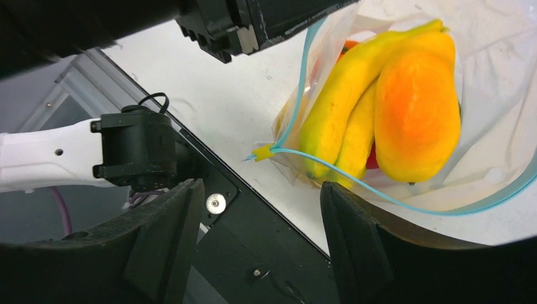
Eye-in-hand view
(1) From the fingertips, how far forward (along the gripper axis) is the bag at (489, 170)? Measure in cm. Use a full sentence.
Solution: The fingertips would come level with the bag at (489, 170) after a forward move of 11.3 centimeters.
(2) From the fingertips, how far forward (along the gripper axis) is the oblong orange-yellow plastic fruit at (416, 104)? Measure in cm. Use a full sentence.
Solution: The fingertips would come level with the oblong orange-yellow plastic fruit at (416, 104) after a forward move of 6.7 centimeters.
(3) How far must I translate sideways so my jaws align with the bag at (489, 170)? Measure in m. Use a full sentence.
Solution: To be in line with the bag at (489, 170), the fingertips should slide 0.276 meters to the right.
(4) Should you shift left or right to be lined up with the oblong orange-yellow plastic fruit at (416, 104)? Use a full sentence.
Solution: Relative to the gripper, the oblong orange-yellow plastic fruit at (416, 104) is on the right.
